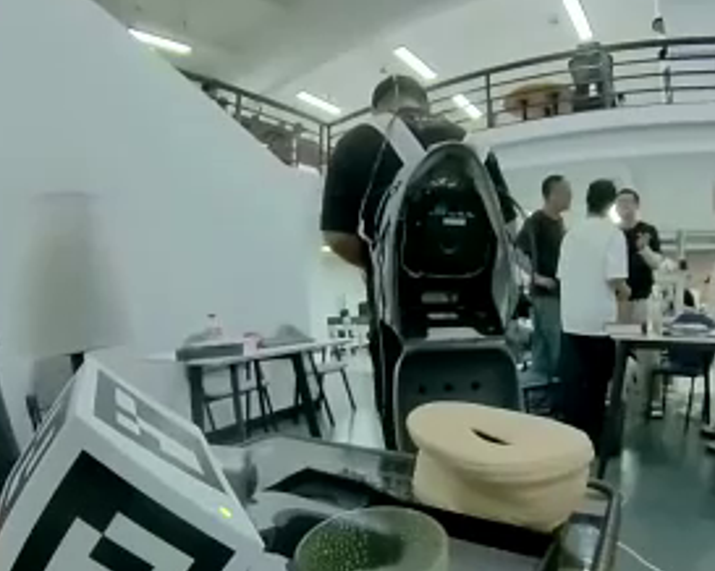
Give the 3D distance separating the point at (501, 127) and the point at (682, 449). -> around 3.55 m
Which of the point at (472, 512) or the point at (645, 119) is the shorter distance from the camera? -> the point at (472, 512)
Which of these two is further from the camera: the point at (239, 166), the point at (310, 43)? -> the point at (310, 43)
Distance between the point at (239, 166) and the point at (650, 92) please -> around 3.92 m
